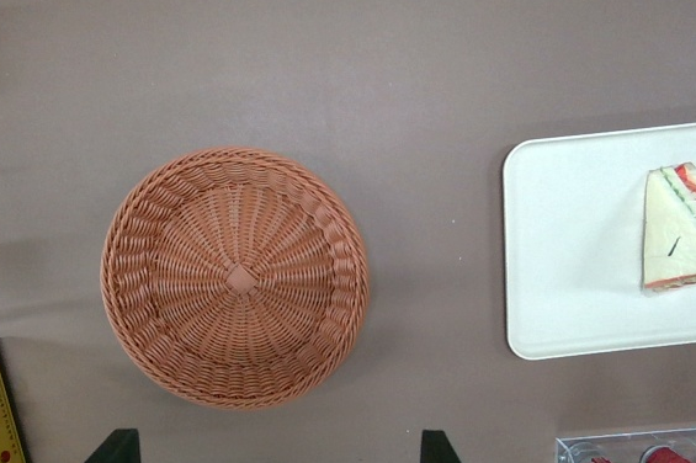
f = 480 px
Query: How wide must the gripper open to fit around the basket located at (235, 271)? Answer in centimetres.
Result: Probably around 29.2 cm.
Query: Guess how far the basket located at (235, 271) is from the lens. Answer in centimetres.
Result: About 56.7 cm.
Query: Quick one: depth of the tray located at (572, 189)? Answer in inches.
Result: About 22.1 in.
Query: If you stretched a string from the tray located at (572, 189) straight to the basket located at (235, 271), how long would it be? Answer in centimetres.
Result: About 40.9 cm.
